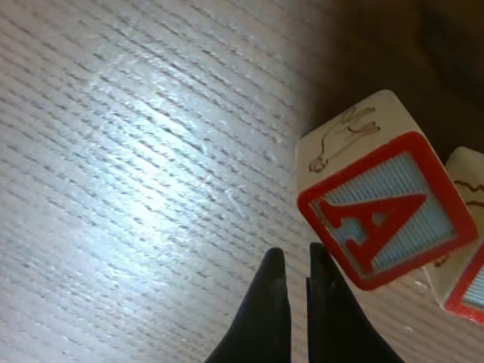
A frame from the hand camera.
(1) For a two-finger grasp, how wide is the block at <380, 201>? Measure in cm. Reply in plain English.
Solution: About 2.8 cm.
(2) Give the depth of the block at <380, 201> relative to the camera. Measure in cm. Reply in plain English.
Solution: Maybe 8.4 cm.
